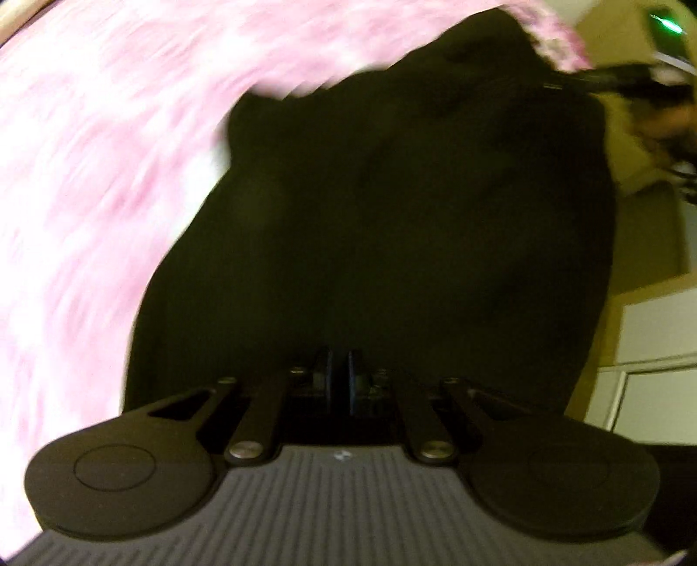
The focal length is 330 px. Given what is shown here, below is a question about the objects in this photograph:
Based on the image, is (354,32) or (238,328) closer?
(238,328)

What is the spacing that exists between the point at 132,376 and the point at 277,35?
0.289 meters

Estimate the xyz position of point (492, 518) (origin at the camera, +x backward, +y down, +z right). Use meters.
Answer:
(-0.039, 0.039, 0.025)

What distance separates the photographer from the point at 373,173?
18.1 centimetres

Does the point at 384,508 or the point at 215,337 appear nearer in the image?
the point at 384,508

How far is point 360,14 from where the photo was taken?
0.256m

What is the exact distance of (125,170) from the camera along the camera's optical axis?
16.8 cm

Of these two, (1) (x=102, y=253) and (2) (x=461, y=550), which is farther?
(1) (x=102, y=253)

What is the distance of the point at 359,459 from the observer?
0.193ft

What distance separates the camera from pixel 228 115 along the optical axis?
19.0 cm

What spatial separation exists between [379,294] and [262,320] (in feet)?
0.198

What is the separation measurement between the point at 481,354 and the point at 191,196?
191mm

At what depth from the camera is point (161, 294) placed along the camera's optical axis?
15.2 centimetres

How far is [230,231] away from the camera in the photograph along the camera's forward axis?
0.163m

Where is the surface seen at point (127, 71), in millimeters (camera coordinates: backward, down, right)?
(-186, -185, -186)

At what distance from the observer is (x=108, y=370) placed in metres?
0.144

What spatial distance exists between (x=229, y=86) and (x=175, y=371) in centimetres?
19.8
